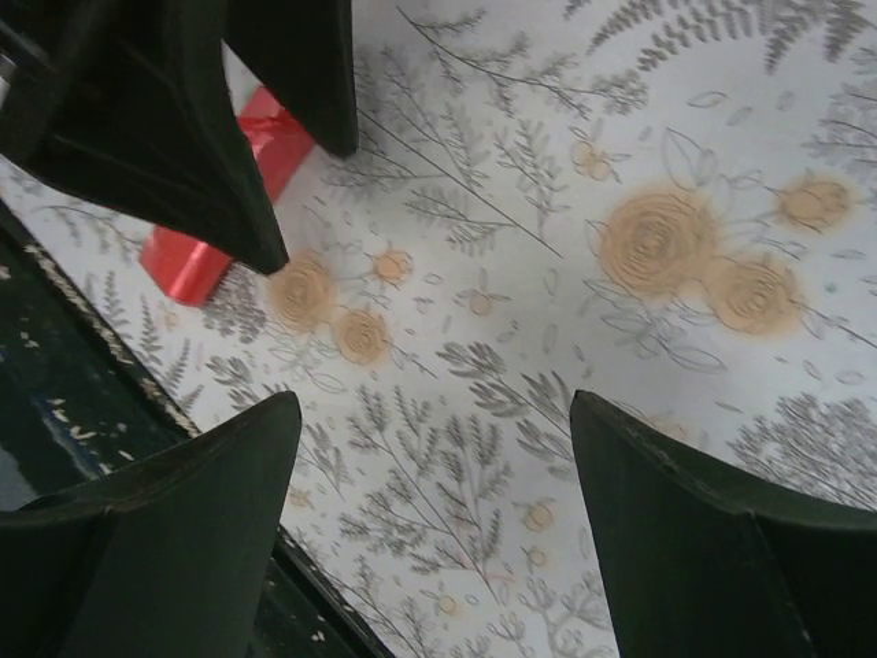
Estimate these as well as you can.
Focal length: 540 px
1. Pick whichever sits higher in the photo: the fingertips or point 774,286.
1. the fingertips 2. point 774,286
2. point 774,286
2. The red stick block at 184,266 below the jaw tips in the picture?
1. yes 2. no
2. no
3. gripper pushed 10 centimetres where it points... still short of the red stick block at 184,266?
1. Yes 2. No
1. Yes
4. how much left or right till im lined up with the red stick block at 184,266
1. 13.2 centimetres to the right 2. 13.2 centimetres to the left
2. 13.2 centimetres to the left
